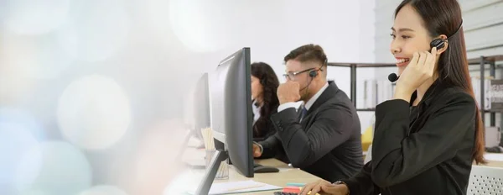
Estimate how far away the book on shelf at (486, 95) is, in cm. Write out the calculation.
Opposite edges: (479, 78), (480, 109)
Physical size ~ 23.7 cm
Size in the image = sqrt((480 - 479)**2 + (109 - 78)**2) = 31 px
Focal length ~ 460 px
Distance from the camera = focal length * physical size / size in the image = 460 * 23.7 / 31 = 351.7 cm
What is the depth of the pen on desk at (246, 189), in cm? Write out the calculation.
Opposite edges: (228, 190), (264, 185)
Physical size ~ 12.5 cm
Size in the image = sqrt((264 - 228)**2 + (190 - 185)**2) = 36 px
Distance from the camera = focal length * physical size / size in the image = 460 * 12.5 / 36 = 159.7 cm
